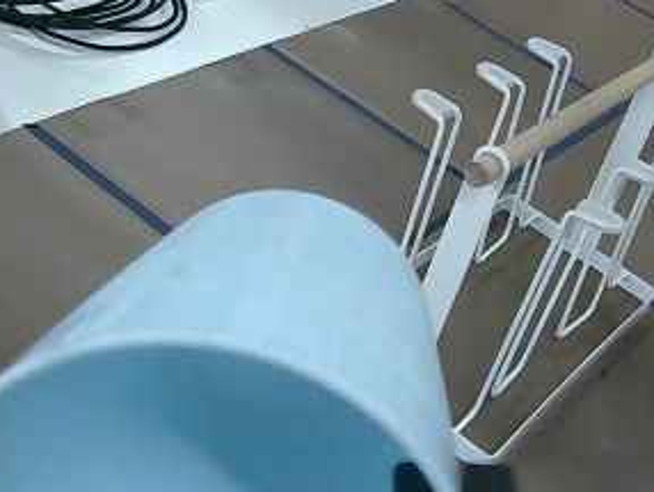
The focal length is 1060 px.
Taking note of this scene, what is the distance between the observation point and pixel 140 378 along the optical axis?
0.642ft

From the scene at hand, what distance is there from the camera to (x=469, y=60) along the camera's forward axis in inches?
38.02

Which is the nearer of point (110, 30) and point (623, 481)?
point (623, 481)

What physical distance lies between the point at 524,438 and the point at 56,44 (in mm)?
569

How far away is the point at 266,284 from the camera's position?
0.508 ft

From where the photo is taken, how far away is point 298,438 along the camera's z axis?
0.685 ft

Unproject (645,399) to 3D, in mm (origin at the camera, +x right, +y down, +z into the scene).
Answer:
(202, 97, 673)

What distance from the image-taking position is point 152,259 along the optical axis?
17.1cm

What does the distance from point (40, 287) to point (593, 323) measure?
357 mm

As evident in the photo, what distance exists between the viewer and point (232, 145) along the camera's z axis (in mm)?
774

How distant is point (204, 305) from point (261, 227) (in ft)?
0.127

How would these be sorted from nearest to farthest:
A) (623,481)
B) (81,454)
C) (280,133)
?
(81,454)
(623,481)
(280,133)

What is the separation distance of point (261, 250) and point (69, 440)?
4.4 centimetres

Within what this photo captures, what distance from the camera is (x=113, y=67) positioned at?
0.949 meters

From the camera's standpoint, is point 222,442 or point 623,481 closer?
point 222,442

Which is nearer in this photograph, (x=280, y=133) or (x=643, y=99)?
(x=643, y=99)

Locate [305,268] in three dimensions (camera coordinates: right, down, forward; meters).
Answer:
(-0.003, 0.003, 0.165)

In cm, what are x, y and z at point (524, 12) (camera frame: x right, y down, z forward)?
(20.5, -24.2, 107.6)

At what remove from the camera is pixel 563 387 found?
65.8 centimetres

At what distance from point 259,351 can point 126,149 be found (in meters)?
0.623

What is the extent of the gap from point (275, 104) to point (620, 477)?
38.4cm

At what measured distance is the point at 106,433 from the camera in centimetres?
18.5

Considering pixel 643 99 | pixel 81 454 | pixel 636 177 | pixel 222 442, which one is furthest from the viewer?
pixel 643 99
